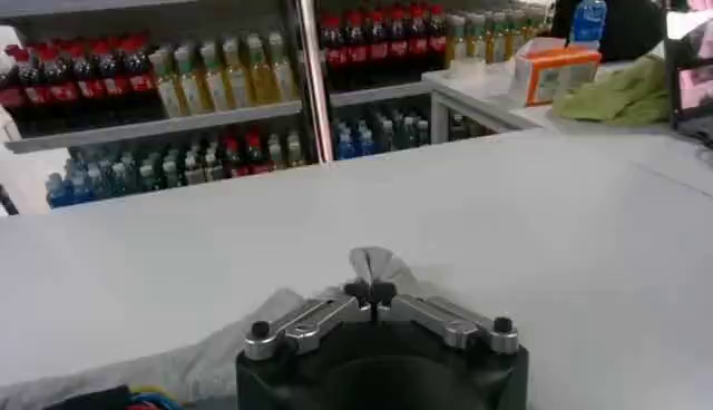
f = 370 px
Which is closer: the spot at pixel (224, 175), the spot at pixel (558, 31)?
(a) the spot at pixel (558, 31)
(b) the spot at pixel (224, 175)
(a)
What is the distance between the spot at pixel (558, 31) and the spot at pixel (273, 126), measured point to point?
(a) 3 feet
(b) 2 feet
(a)
How far away from the viewer does the spot at pixel (414, 78) sit?
(a) 4 feet
(b) 3 feet
(a)
Find the depth of the spot at pixel (408, 31).
(a) 4 feet
(b) 6 feet
(c) 8 feet
(d) 12 feet
(a)
How far would I have to move to get from the spot at pixel (414, 78) to the spot at pixel (182, 192) in a straight line?
(a) 1 foot
(b) 2 feet
(c) 3 feet
(c)
